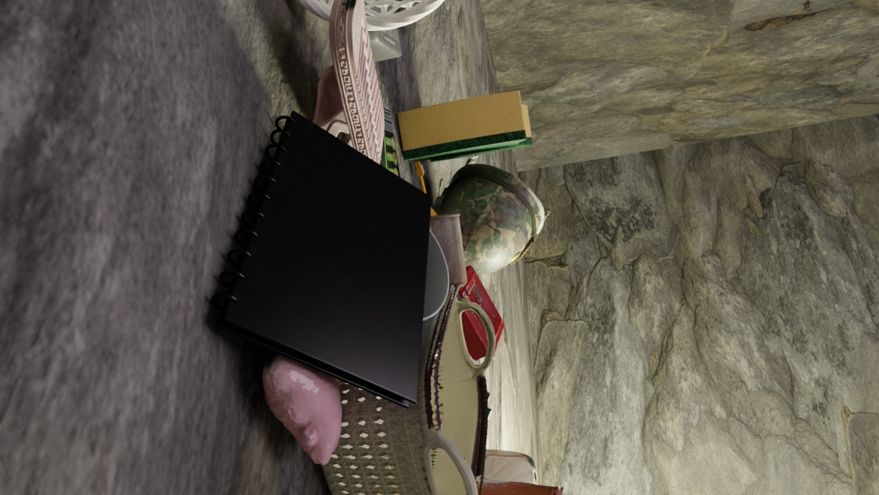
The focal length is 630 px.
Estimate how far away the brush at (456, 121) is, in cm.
108.1
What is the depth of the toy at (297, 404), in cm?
48.8
